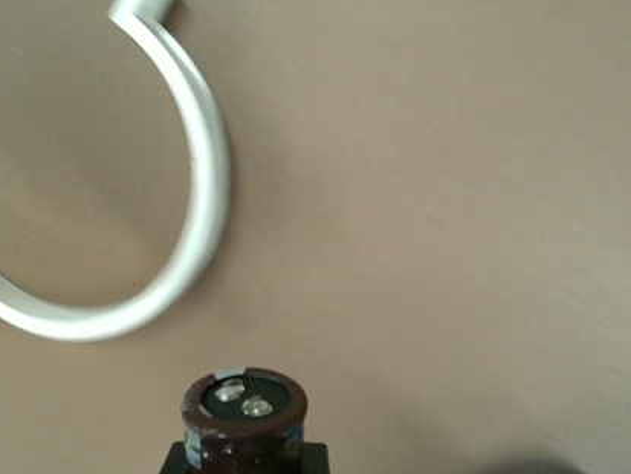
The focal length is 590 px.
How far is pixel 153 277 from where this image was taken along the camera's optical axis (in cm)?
29.5

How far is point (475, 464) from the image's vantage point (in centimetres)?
28.8

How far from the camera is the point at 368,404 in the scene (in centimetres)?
29.1

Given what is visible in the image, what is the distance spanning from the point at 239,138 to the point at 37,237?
0.121 metres

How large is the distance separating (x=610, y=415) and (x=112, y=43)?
0.288 m

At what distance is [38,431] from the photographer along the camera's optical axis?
12.76 inches

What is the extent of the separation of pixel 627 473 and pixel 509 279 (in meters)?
0.110

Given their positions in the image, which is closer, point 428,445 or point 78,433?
point 428,445

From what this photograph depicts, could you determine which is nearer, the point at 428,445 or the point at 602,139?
the point at 602,139

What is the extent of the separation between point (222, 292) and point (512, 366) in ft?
0.467

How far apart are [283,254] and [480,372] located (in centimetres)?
10.8

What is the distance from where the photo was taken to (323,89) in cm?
26.7

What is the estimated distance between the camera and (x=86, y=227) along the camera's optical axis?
0.296m

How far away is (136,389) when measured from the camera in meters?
0.309

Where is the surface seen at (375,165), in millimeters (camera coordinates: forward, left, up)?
(270, -26, 32)

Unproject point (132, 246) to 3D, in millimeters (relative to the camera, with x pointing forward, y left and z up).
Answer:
(294, 92, -5)

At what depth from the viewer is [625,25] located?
24.5 centimetres

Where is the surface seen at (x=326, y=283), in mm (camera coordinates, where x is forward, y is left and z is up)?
(283, -5, -22)

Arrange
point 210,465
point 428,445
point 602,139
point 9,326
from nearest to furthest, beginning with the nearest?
point 210,465 < point 602,139 < point 428,445 < point 9,326

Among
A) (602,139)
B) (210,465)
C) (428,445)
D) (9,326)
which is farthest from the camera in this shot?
(9,326)

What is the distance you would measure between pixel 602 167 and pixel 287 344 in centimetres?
16.1

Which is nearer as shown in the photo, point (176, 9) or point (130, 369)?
point (176, 9)

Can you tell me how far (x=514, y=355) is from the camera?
0.275 metres
